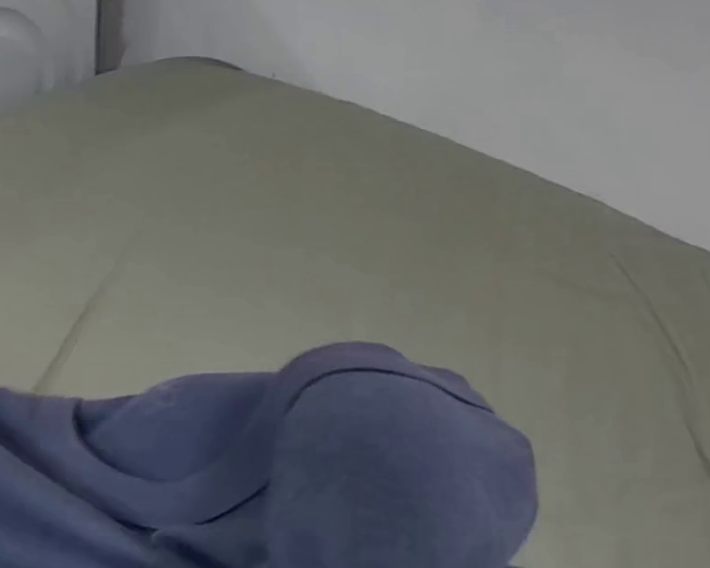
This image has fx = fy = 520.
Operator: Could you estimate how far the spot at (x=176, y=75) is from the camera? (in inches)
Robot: 28 inches
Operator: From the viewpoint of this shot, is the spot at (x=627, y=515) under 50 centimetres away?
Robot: yes
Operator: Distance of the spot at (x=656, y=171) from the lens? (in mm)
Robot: 759 millimetres
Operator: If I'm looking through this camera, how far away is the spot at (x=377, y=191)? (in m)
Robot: 0.52 metres
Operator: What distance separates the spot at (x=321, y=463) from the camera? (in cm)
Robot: 10 centimetres
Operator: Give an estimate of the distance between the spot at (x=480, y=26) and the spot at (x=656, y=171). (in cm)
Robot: 37 centimetres
